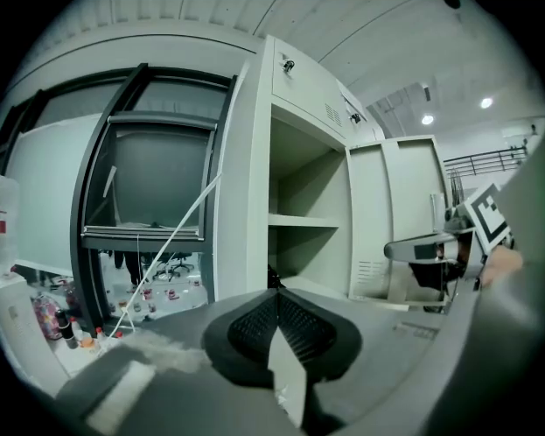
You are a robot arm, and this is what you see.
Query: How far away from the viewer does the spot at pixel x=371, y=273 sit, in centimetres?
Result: Its depth is about 26.8 cm.
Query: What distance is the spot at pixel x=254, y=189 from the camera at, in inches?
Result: 6.9 in.
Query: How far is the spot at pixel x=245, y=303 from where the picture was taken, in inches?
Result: Roughly 2.9 in.
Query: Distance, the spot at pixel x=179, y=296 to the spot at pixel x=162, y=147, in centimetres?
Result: Best guess: 123.2 cm.
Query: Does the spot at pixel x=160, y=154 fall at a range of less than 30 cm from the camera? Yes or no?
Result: No
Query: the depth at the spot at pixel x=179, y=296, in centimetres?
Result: 95.7 cm.
